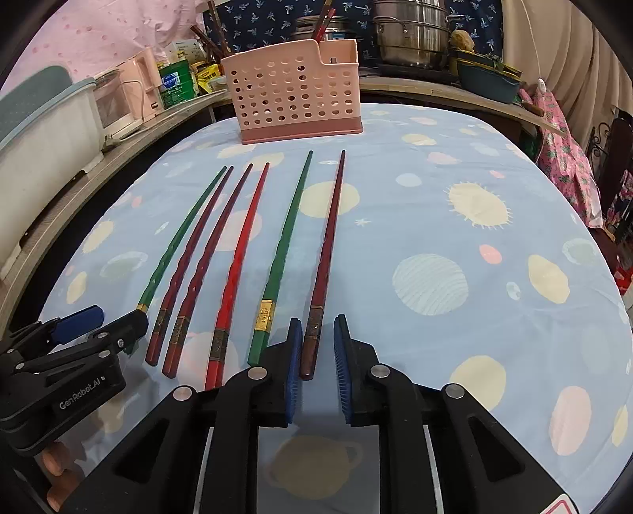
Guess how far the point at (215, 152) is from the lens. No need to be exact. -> 33 centimetres
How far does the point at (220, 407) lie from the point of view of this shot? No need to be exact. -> 5 centimetres
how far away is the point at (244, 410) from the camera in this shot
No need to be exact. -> 5 centimetres
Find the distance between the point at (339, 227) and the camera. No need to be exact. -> 18 centimetres
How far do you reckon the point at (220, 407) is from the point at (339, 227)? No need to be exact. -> 15 centimetres
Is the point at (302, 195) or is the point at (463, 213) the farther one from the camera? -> the point at (302, 195)
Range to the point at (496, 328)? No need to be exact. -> 11 centimetres
